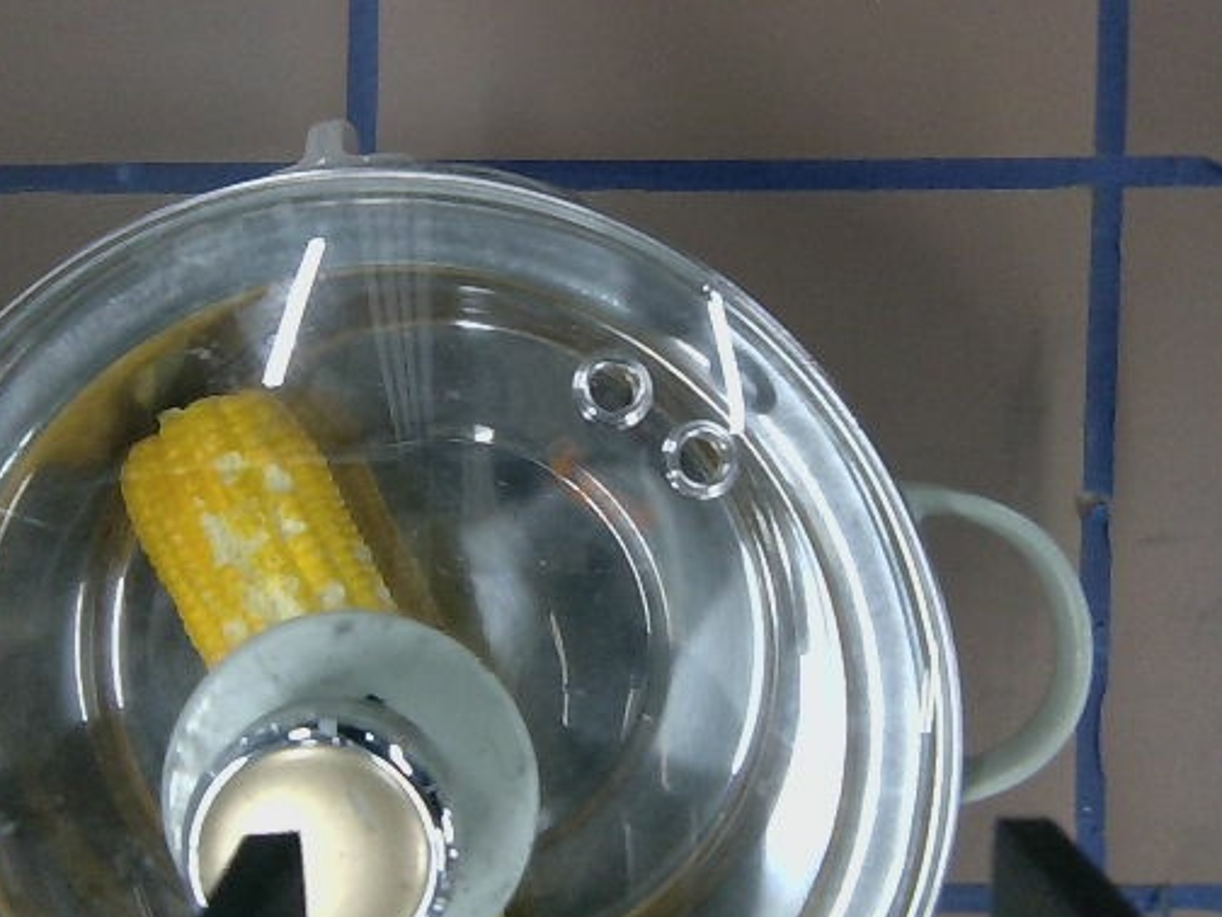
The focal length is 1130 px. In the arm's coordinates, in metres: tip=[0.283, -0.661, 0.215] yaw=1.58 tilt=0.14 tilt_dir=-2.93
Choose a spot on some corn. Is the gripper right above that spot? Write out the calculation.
Corn: pixel (243, 520)
Spot straight below the gripper: (618, 650)
Offset right in the picture: about -0.094 m
Offset up in the picture: about 0.043 m
Picture right, in the arm's axes = (cos(yaw), sin(yaw)) = (cos(1.58), sin(1.58)) = (-0.009, 1.000)
Picture up, in the arm's axes = (-sin(yaw), cos(yaw)) = (-1.000, -0.009)
Move = offset right * picture right + offset up * picture up = -0.094 * (-0.009, 1.000) + 0.043 * (-1.000, -0.009) = (-0.042, -0.094) m
New position = tip + move = (0.283, -0.661) + (-0.042, -0.094) = (0.241, -0.755) m
Distance to move = sqrt((-0.042)^2 + (-0.094)^2) = 0.103 m
Lined up (within 0.02 m)? 0.103 >= 0.02, so no
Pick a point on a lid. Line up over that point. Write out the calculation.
Lid: pixel (604, 483)
Spot straight below the gripper: (618, 650)
Offset right in the picture: about -0.003 m
Offset up in the picture: about 0.050 m
Picture right, in the arm's axes = (cos(yaw), sin(yaw)) = (cos(1.58), sin(1.58)) = (-0.009, 1.000)
Picture up, in the arm's axes = (-sin(yaw), cos(yaw)) = (-1.000, -0.009)
Move = offset right * picture right + offset up * picture up = -0.003 * (-0.009, 1.000) + 0.050 * (-1.000, -0.009) = (-0.050, -0.003) m
New position = tip + move = (0.283, -0.661) + (-0.050, -0.003) = (0.233, -0.664) m
Distance to move = sqrt((-0.050)^2 + (-0.003)^2) = 0.050 m
Lined up before the move (within 0.02 m)? 0.050 >= 0.02, so no
